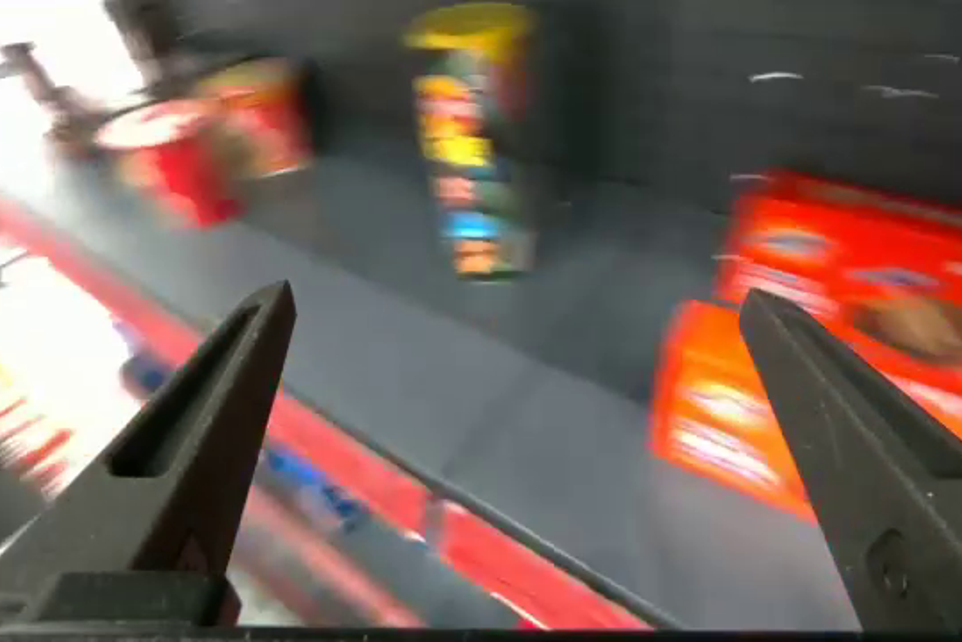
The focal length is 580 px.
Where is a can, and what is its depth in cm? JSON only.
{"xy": [252, 88], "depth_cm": 57.8}
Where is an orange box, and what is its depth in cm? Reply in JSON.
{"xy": [920, 273], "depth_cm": 35.3}
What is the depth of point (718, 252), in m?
0.472
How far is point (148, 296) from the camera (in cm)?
53.2
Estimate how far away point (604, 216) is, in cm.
51.2
